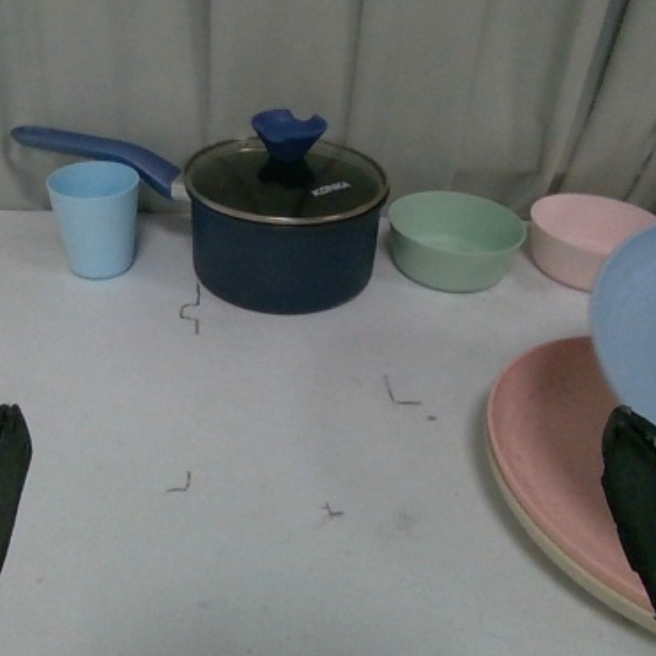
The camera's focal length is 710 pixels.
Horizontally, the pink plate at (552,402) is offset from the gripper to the right.
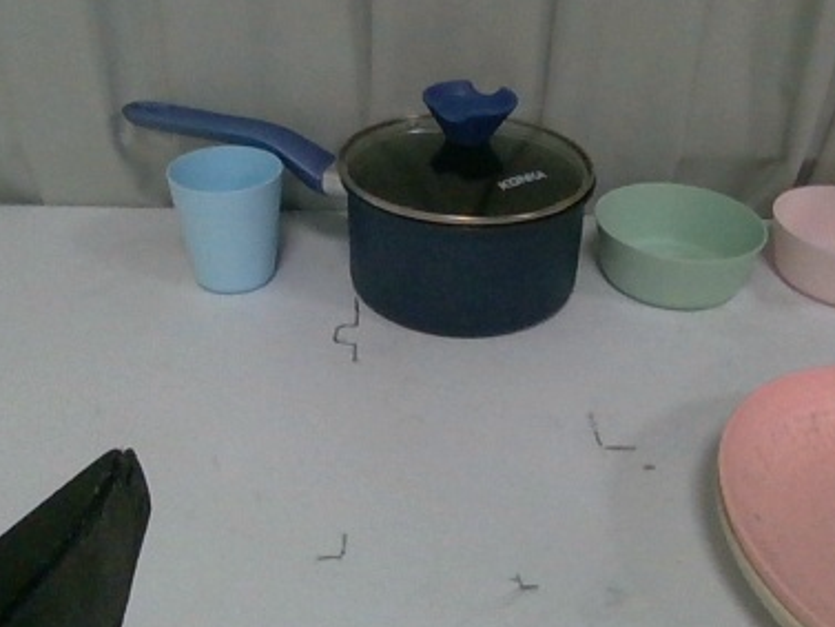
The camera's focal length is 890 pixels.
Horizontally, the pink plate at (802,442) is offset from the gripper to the right.
